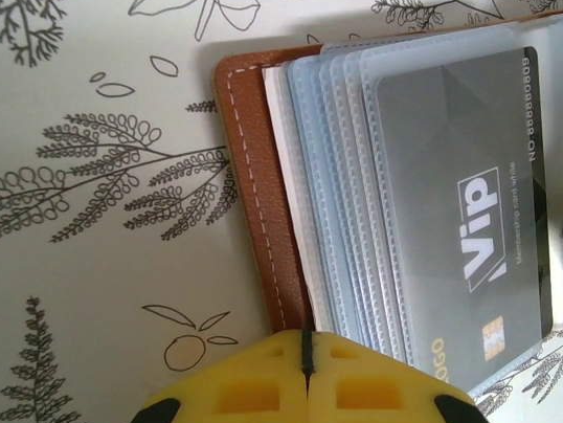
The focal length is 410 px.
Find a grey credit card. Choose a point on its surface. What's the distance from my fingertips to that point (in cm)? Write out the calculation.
Where the fingertips would meet: pixel (306, 353), depth ≈ 9.4 cm
Grey credit card: pixel (460, 121), depth ≈ 9.4 cm
Forward = object depth - fingertip depth = 9.4 - 9.4 = 0.0 cm
Right of the fingertips ≈ 3.6 cm
Down from the fingertips ≈ -5.3 cm
Total distance = sqrt(forward^2 + right^2 + down^2) = sqrt(0.0^2 + 3.6^2 + (-5.3)^2) = 6.4 cm
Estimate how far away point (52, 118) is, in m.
0.069
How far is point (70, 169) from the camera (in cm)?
7.2
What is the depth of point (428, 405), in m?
0.061
